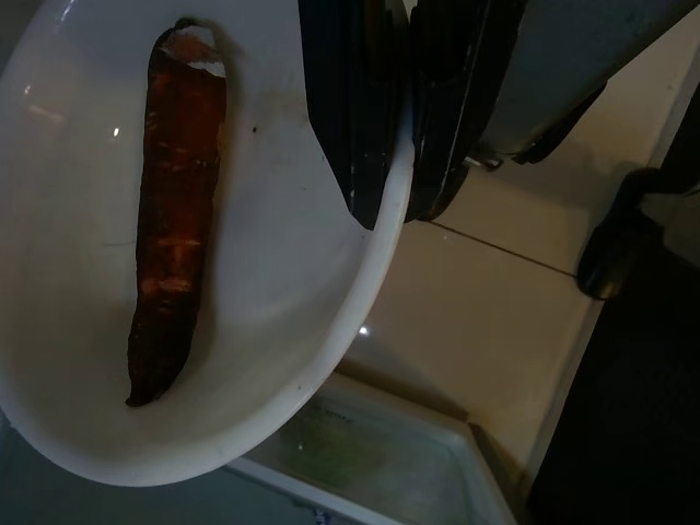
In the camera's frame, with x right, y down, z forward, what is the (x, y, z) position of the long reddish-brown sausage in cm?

(-5.4, -5.6, 14.3)

